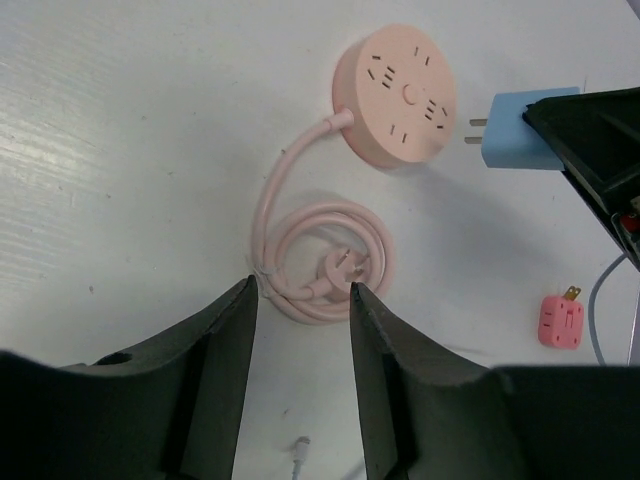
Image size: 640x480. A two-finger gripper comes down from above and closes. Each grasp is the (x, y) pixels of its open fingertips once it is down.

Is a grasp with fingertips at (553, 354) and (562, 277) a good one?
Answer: Yes

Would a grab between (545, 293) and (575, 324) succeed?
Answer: Yes

